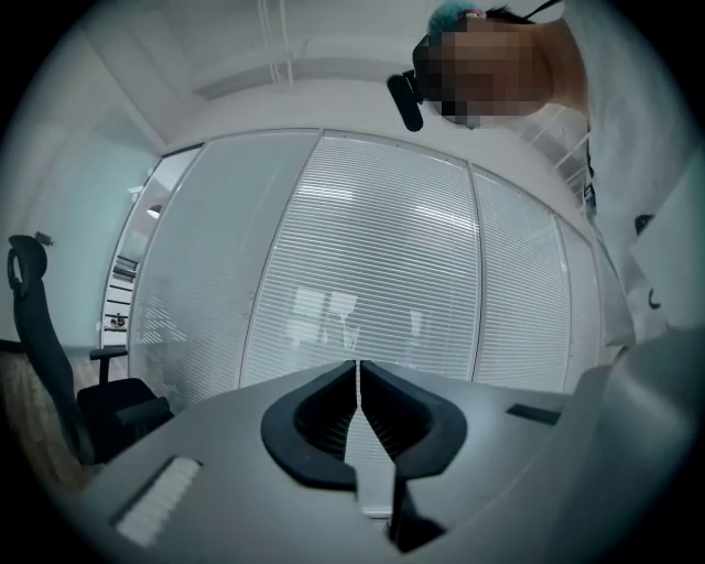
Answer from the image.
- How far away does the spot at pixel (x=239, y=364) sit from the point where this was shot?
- Depth: 644 millimeters.
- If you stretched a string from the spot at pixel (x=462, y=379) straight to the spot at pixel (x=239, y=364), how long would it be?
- Looks like 1079 millimeters.
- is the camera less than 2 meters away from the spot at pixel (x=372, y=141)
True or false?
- True
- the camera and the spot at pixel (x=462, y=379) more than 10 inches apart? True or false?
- True
